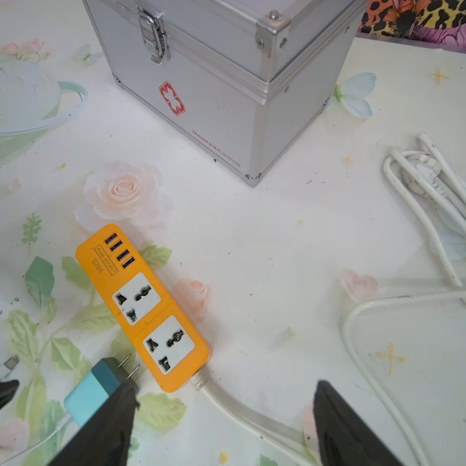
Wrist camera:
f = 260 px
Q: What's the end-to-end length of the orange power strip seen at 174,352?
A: I'd say 15.8cm.
